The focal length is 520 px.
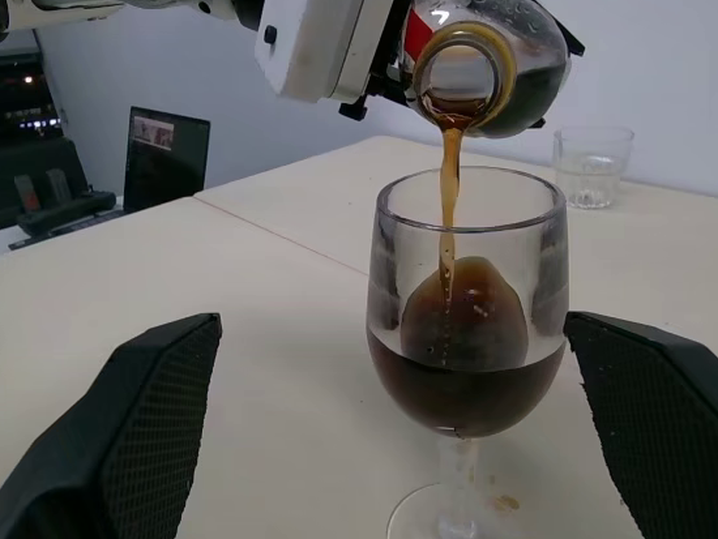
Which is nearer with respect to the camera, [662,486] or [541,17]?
[662,486]

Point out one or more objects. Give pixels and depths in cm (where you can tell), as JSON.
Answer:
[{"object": "thin brown stream", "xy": [447, 183], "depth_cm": 17.7}, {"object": "bottle", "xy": [492, 52], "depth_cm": 14.4}, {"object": "short clear tumbler", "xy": [590, 167]}]

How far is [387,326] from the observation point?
0.18 metres

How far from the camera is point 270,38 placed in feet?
0.51

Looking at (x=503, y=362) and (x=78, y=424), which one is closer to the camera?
(x=78, y=424)

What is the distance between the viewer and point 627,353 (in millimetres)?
82

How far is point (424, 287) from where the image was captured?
160 millimetres

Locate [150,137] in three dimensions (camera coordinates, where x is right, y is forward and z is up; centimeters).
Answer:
(-38.8, 95.4, 24.6)

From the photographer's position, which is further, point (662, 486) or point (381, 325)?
point (381, 325)

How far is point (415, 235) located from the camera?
0.15 metres

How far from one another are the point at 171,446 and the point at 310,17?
0.12 meters

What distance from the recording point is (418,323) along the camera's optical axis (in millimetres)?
165

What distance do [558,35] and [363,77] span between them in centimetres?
5.8

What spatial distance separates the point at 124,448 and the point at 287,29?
12.7cm

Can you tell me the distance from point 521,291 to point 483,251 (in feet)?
0.06

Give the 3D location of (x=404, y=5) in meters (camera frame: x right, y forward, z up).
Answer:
(0.014, 0.160, 0.081)

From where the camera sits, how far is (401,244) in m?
0.16

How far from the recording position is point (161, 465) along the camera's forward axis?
69 millimetres
